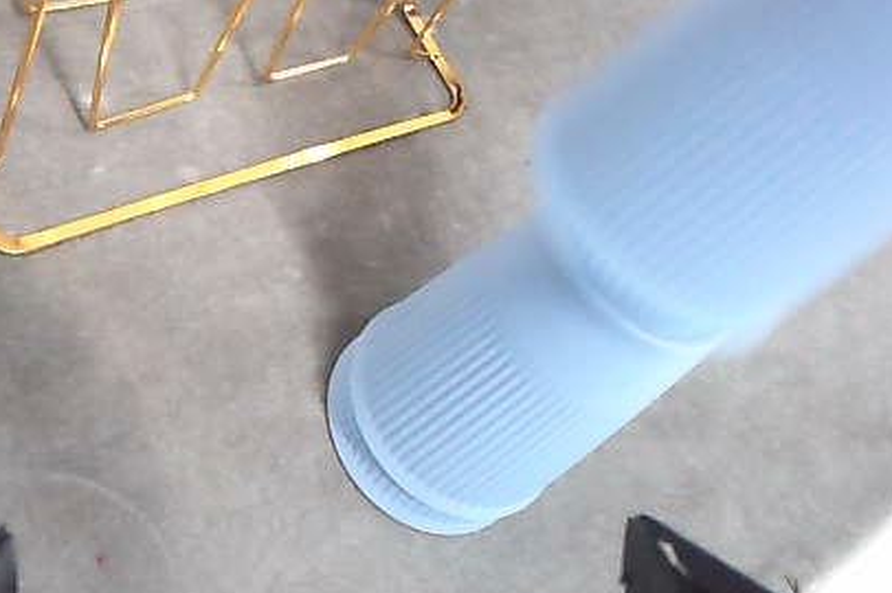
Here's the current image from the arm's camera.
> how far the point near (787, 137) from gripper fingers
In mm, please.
The point near (787, 137) sits 140 millimetres from the gripper's fingertips.
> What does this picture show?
A light blue, ribbed, cylinder-like object stands on a mottled grey surface near a gold wire rack, with black gripper tips at the bottom edge.
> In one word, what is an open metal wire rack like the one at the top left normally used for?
Holding
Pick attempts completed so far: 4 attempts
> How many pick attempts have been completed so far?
4 attempts
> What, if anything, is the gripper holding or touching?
Nothing
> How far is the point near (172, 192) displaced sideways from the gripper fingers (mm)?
Laterally, the point near (172, 192) lies away from the gripper tips by 56 millimetres left.
